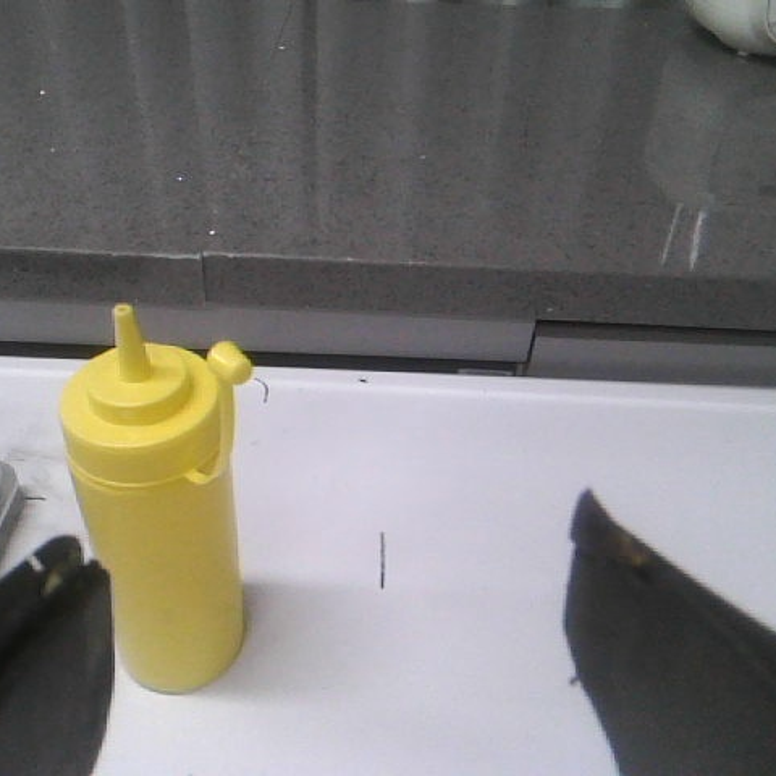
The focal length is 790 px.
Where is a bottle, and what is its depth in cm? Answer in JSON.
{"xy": [147, 411], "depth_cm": 28.1}
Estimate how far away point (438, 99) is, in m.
0.728
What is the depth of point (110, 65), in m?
0.784
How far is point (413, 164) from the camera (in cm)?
61.9
